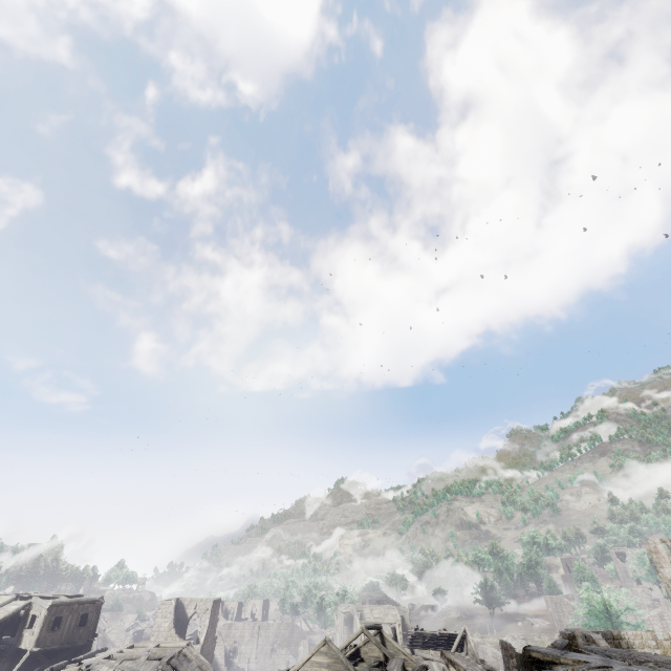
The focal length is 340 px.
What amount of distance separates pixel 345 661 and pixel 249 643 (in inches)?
2292

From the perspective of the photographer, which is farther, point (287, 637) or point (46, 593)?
point (287, 637)

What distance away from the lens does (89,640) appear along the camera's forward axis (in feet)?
98.3

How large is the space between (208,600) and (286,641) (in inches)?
1432

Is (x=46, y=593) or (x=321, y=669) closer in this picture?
(x=321, y=669)

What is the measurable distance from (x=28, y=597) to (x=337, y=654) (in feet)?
93.3

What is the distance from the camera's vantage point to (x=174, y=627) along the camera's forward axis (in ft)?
143

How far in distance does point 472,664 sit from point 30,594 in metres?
44.7

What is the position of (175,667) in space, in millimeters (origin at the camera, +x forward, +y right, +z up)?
(24984, -11907, -24711)

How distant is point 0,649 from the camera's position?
90.7 ft

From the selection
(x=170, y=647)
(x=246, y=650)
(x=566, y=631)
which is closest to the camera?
(x=566, y=631)

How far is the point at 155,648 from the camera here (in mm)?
27719

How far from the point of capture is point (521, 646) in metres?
62.9

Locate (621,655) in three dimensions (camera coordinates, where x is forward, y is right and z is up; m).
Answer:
(7.30, 6.22, -6.97)

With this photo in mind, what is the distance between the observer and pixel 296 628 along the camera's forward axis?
70.1 m

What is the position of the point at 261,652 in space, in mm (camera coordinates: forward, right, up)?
(67500, -14871, -63809)

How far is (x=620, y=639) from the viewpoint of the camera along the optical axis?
24344 mm

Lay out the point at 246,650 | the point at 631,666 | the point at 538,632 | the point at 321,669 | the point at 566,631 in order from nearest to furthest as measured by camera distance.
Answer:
the point at 631,666, the point at 566,631, the point at 321,669, the point at 246,650, the point at 538,632

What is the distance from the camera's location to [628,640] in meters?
24.4

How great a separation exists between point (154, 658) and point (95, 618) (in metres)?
12.5

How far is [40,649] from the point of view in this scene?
2677cm

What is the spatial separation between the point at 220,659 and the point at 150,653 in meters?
47.3

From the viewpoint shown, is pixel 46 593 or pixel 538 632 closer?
pixel 46 593
